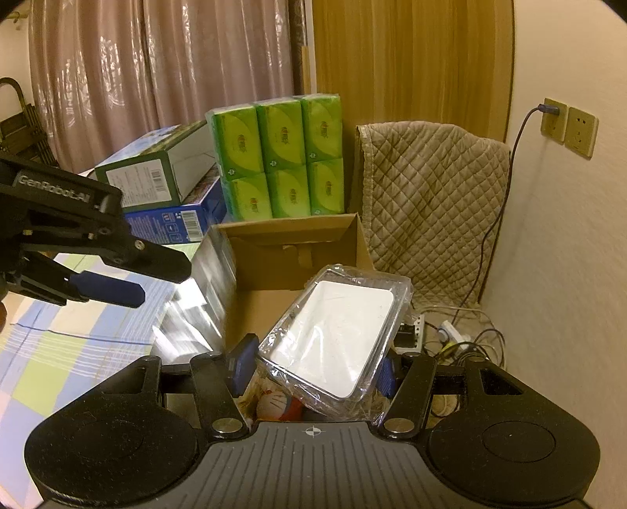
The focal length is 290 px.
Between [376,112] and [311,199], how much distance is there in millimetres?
260

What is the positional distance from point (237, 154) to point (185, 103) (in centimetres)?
116.1

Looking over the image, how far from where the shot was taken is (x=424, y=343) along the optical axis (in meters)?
0.725

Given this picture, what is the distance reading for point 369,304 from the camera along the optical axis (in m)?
0.128

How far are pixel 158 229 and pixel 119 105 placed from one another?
1.306 m

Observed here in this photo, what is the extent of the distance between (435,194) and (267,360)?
658 mm

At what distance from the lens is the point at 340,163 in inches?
22.77

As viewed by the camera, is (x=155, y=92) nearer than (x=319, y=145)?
No

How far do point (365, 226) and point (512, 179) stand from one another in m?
0.427

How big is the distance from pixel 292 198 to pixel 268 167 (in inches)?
3.44

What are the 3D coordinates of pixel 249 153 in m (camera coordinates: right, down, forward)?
(-0.116, -0.218, 0.503)

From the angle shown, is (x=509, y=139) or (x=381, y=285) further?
(x=509, y=139)

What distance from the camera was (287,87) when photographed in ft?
3.909

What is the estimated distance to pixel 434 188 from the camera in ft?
2.115

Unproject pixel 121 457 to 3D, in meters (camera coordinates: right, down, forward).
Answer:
(-0.037, 0.036, 0.039)

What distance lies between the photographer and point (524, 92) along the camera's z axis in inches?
18.41

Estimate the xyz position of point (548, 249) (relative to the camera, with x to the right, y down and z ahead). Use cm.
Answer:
(53.5, -5.0, 50.5)

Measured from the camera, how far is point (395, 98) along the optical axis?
0.567 metres

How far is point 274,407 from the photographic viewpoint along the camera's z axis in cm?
25.4

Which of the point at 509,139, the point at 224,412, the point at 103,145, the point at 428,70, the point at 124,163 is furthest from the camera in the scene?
the point at 103,145

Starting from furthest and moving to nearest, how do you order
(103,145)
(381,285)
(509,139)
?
(103,145), (509,139), (381,285)

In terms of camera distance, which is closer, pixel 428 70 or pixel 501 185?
pixel 428 70

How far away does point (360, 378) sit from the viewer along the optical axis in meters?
0.109
